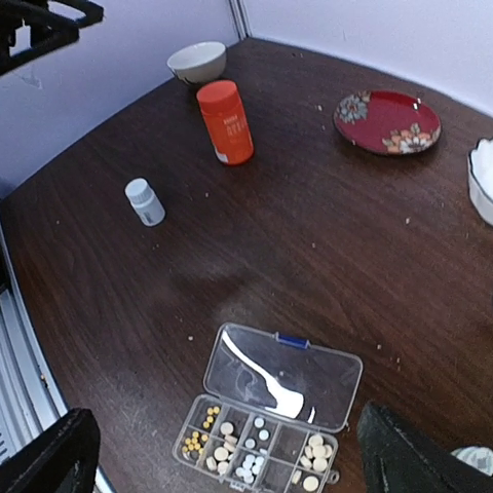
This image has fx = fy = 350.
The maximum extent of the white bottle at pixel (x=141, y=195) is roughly 6.4 cm.
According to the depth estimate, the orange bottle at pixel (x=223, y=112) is 40.5 cm from the camera.
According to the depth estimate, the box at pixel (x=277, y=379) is 28.8 cm from the camera.
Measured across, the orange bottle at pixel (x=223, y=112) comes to 4.9 cm.
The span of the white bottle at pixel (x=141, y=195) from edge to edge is 3.2 cm.
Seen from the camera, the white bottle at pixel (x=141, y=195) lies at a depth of 40.6 cm.
